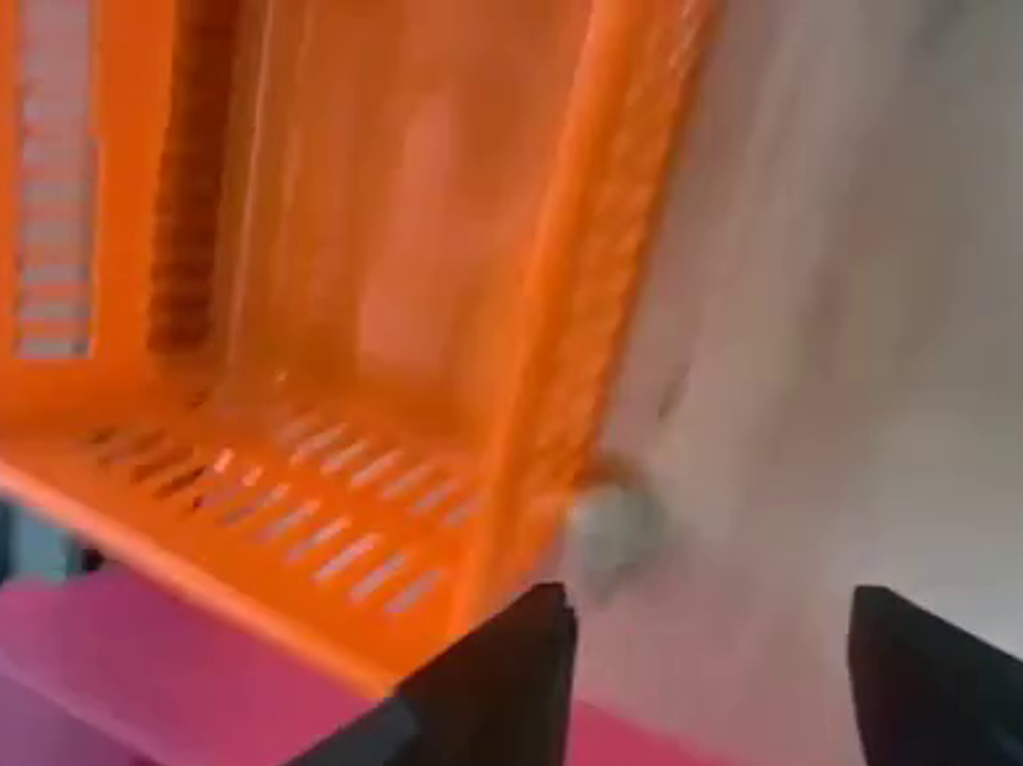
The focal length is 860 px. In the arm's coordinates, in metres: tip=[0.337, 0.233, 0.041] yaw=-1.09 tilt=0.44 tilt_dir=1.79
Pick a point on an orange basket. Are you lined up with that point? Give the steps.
Orange basket: at (286, 207)
Going straight down, the gripper lands at: (805, 538)
Gap right in the picture ≈ -0.104 m
Gap up in the picture ≈ 0.059 m
Picture right, in the arm's axes = (cos(yaw), sin(yaw)) = (cos(-1.09), sin(-1.09)) = (0.462, -0.887)
Picture up, in the arm's axes = (-sin(yaw), cos(yaw)) = (0.887, 0.462)
Move = gap right * picture right + gap up * picture up = -0.104 * (0.462, -0.887) + 0.059 * (0.887, 0.462) = (0.004, 0.120) m
New position = tip + move = (0.337, 0.233) + (0.004, 0.120) = (0.341, 0.353) m
Distance to move = sqrt(0.004^2 + 0.120^2) = 0.120 m
Lined up (within 0.02 m)? 0.120 >= 0.02, so no
